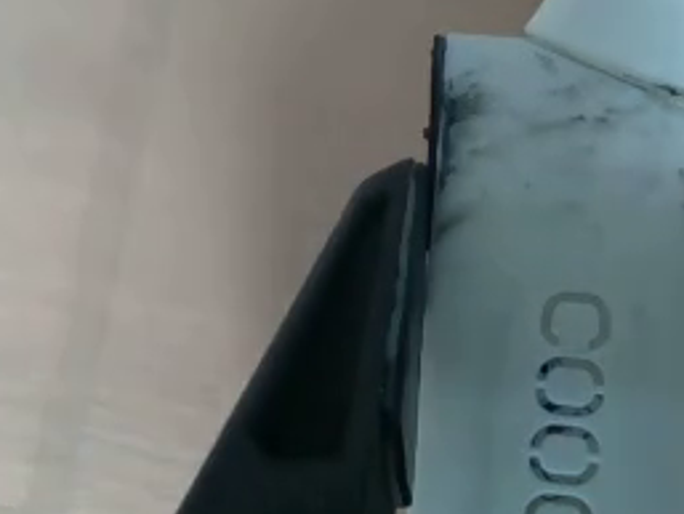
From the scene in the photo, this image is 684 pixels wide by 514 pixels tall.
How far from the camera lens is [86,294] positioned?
205 mm

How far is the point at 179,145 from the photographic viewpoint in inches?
8.20

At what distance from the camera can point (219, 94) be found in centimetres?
20.9

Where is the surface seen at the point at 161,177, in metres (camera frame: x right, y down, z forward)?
(-0.040, -0.018, 0.207)

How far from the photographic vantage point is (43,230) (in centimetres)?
20.9

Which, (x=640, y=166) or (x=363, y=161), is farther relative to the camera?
(x=363, y=161)

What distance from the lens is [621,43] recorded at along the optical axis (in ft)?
0.410

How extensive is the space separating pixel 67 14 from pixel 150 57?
0.076ft

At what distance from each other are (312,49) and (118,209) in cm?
5.7

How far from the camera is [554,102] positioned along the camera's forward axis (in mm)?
126

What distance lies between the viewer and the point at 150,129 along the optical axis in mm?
210

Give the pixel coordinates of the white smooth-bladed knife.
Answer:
(584,355)

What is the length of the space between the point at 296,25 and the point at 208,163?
0.127 feet

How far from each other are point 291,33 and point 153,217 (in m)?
0.053

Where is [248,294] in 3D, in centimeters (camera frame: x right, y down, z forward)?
(-1.9, 0.8, 19.9)

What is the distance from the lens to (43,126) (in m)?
0.214

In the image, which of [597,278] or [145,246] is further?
[145,246]
